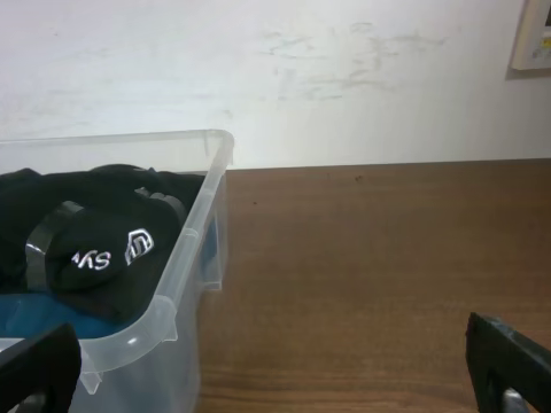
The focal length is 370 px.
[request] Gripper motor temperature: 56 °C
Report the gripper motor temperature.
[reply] The gripper motor temperature is 56 °C.
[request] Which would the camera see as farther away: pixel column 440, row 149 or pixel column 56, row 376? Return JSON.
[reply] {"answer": "pixel column 440, row 149"}
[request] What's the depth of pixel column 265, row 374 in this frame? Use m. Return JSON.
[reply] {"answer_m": 0.28}
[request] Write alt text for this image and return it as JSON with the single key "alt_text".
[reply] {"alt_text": "A translucent bin of black fabric on a brown wood-grain tabletop beside a white wall, seen between two black gripper fingers."}
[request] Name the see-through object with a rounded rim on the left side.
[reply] A clear plastic bin
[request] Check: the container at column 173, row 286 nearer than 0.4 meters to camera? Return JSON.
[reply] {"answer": true}
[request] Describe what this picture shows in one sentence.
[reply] A clear plastic bin holding black fabric items with white lettering sits on a brown wooden surface against a scuffed white wall, with dark gripper fingers at the lower edges.
